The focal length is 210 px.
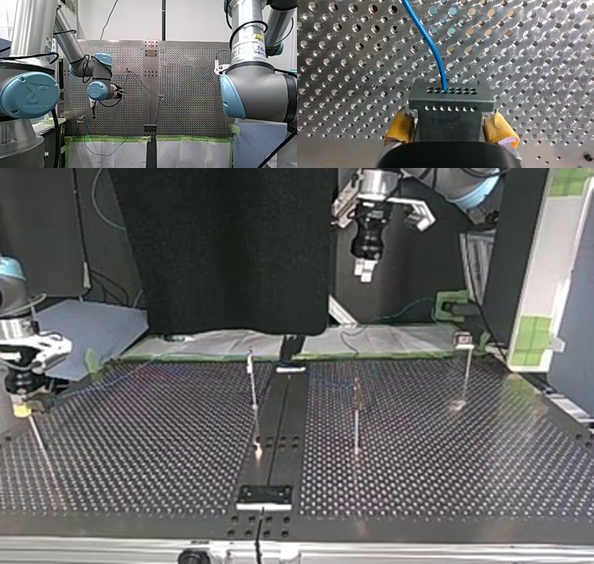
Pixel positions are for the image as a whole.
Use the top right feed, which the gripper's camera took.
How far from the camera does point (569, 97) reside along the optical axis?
0.263m

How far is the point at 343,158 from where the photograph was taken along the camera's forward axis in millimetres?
319

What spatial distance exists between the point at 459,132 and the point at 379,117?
7.44 inches

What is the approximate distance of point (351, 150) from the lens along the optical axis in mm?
310

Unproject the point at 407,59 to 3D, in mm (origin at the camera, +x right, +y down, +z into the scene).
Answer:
(-44, -35, 242)

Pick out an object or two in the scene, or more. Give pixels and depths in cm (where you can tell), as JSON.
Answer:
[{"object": "connector", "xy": [451, 105], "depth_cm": 11.0}, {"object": "blue cable", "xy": [428, 42]}, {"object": "perforated table", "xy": [524, 52], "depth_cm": 23.6}]

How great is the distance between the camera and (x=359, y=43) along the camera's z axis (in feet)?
0.768

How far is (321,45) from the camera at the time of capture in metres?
0.234

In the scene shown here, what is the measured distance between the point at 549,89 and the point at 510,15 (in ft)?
0.344

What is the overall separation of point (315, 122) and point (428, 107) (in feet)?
0.799

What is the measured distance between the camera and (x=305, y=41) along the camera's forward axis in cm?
23.2

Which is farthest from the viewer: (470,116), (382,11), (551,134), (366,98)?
(551,134)

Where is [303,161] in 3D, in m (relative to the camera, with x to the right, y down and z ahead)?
(-0.219, 0.109, 0.322)

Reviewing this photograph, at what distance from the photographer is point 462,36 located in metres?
0.228

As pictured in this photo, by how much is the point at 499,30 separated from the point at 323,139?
0.277 m

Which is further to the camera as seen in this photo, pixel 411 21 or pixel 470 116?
pixel 411 21

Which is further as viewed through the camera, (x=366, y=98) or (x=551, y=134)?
(x=551, y=134)

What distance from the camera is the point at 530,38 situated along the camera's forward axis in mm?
228
